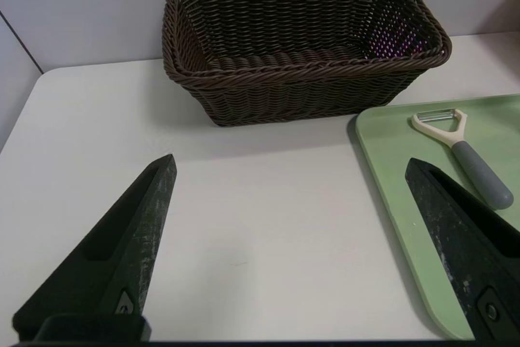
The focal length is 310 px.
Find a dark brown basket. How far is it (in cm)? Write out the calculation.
Pixel: (245, 71)
Opposite edges: (164, 62), (443, 62)
Span in the image = 443 - 164 = 279 px
Actual span ≈ 27.6 cm
Distance from the camera = focal length * actual span / span in the image = 310 * 27.6 / 279 = 30.7 cm
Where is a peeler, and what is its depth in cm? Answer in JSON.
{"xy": [494, 191], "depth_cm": 30.3}
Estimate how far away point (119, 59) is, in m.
0.472
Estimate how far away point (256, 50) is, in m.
0.461
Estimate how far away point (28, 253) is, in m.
0.293
